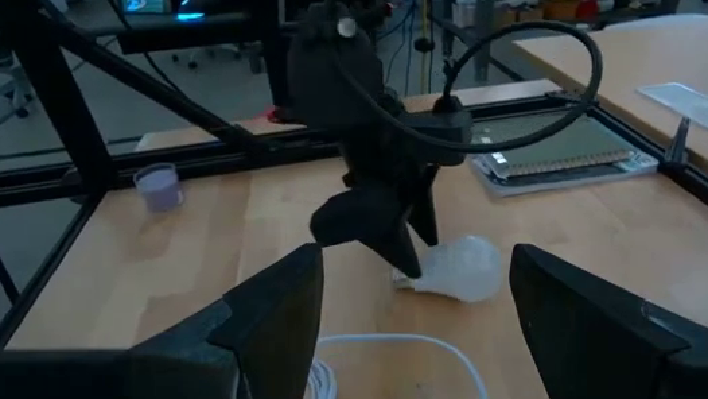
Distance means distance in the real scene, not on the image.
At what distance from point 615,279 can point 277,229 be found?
34.5 centimetres

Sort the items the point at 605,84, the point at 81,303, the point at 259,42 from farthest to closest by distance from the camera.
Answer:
1. the point at 259,42
2. the point at 605,84
3. the point at 81,303

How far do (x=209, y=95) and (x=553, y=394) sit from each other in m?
3.071

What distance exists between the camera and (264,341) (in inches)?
2.73

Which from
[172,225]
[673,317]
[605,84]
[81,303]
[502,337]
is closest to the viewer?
[673,317]

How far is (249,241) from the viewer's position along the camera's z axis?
1.600 ft

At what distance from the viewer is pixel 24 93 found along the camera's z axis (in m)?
2.934

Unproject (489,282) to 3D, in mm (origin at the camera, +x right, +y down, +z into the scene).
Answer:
(118, 72, 377)

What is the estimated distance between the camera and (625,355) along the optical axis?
6.2cm

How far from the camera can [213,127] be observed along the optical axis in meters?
0.583

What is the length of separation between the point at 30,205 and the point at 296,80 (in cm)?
54.4

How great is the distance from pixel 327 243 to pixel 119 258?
0.294 meters

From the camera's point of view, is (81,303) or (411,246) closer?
(411,246)

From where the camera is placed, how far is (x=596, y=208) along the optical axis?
0.475 metres

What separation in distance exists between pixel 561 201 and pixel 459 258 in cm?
19.4

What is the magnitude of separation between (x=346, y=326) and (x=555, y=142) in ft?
1.281

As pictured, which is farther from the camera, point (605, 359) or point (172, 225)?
point (172, 225)

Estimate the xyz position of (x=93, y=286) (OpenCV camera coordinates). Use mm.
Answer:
(-262, 87, 454)

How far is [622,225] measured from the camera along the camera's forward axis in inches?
17.64

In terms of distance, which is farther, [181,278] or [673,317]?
[181,278]

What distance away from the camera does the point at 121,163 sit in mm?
624

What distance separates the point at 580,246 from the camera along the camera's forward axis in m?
0.430

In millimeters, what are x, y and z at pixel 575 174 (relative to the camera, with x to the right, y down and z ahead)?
(272, -31, 522)
